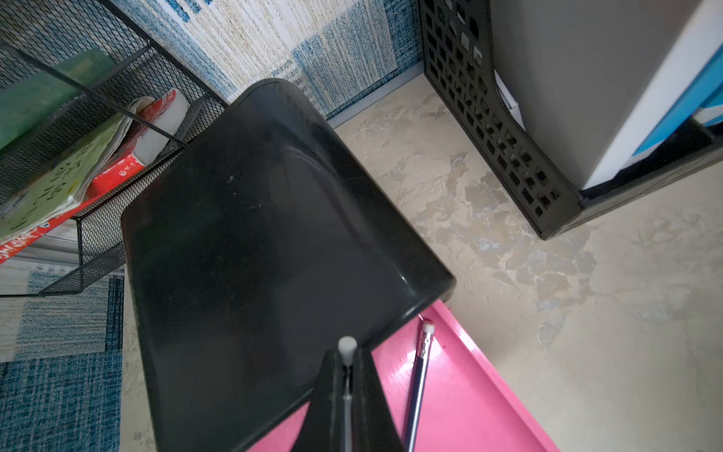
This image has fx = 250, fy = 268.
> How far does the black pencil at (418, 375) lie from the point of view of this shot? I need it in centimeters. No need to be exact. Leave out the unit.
14
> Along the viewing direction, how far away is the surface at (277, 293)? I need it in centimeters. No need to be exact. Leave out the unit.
13
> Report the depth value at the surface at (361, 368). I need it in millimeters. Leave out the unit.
81
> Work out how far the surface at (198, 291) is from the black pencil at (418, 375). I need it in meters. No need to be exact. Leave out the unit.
0.14
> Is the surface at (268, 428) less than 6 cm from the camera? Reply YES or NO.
NO
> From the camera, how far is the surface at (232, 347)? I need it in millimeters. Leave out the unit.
135
